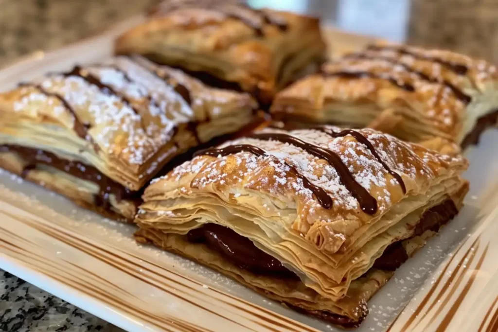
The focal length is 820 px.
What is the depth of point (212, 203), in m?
0.28
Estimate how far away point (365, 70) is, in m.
0.37
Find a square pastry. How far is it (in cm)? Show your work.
Location: (305, 213)
Edges: (138, 221), (459, 206)
Size in pixels = sqrt((459 - 138)^2 + (221 - 206)^2) = 321 px
True size ≈ 10.9 cm
Depth = focal length * true size / size in pixels = 820 * 10.9 / 321 = 27.8 cm
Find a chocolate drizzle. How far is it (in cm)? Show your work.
Location: (261, 152)
Edges: (199, 151), (331, 199)
Size in pixels = sqrt((331 - 199)^2 + (199 - 151)^2) = 140 px
True size ≈ 5.0 cm
Depth = focal length * true size / size in pixels = 820 * 5.0 / 140 = 29.3 cm
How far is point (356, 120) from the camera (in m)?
0.36
